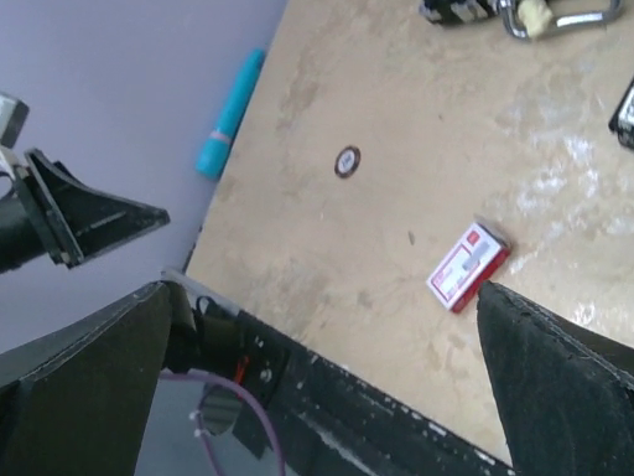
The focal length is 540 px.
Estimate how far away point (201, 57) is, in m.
0.876
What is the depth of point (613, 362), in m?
0.090
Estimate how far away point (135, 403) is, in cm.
12.2
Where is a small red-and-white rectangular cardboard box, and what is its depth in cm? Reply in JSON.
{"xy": [477, 257], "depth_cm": 43.3}
